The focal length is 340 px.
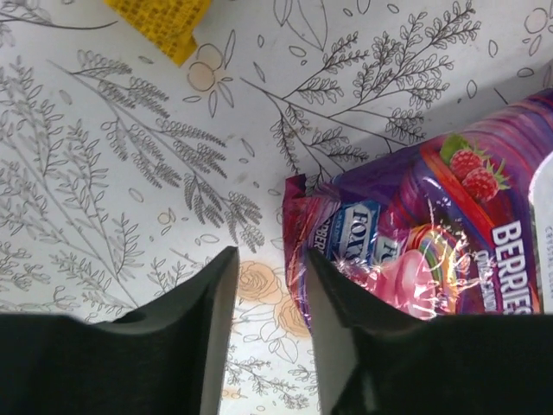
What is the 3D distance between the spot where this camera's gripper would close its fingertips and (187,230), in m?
0.04

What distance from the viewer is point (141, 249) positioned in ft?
0.55

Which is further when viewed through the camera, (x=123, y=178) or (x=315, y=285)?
(x=123, y=178)

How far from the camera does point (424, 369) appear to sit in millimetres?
36

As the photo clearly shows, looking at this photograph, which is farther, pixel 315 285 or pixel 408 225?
pixel 408 225

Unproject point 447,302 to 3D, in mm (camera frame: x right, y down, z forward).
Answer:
(75, 40, 149)

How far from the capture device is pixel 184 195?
153 mm

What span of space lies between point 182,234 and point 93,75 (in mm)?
77

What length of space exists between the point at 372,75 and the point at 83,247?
6.13 inches

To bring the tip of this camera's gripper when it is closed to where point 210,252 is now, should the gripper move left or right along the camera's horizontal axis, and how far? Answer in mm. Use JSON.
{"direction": "left", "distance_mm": 31}

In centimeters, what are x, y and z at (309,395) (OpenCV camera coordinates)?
(2.1, 12.7, 23.1)

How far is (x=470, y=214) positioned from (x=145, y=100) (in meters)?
0.13

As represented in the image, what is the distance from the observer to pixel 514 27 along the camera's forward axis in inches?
4.82

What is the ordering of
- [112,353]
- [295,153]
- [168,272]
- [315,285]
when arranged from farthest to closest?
[168,272] > [295,153] > [315,285] > [112,353]

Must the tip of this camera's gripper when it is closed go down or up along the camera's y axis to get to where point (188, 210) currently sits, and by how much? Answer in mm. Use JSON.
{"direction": "up", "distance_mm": 19}

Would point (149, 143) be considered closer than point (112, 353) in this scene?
No

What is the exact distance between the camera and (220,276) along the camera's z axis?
0.349 feet

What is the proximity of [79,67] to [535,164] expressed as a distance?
0.17 meters

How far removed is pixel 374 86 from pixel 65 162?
0.438ft

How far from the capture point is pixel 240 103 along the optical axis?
134 millimetres

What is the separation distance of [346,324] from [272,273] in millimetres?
111

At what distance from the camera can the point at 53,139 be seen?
139 millimetres

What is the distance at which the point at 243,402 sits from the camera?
9.20 inches

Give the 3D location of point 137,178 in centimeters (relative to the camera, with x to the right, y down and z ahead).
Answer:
(-6.2, -1.5, 14.8)

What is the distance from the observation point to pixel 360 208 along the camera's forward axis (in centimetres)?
12.9

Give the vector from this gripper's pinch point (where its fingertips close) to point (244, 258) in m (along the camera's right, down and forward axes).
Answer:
(-0.014, 0.005, 0.023)

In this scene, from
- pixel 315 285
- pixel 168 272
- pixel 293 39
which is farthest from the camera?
pixel 168 272
